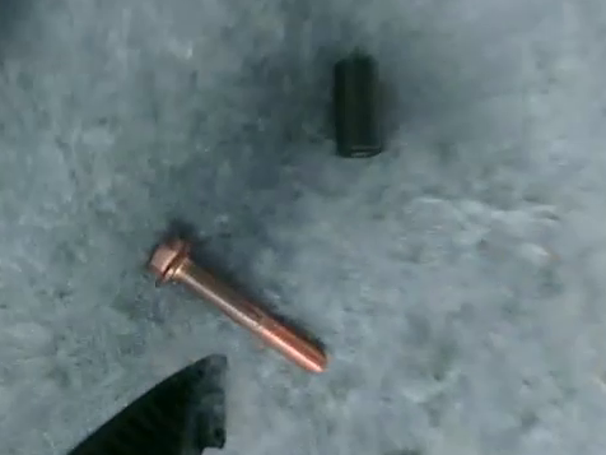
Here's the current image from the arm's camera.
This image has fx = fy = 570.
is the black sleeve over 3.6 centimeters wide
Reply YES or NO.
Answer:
NO
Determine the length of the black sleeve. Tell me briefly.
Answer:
That's around 3.7 centimeters.
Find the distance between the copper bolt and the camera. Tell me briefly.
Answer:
That's 20.5 centimeters.
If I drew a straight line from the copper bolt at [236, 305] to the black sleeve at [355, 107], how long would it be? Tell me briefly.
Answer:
About 8.4 centimeters.
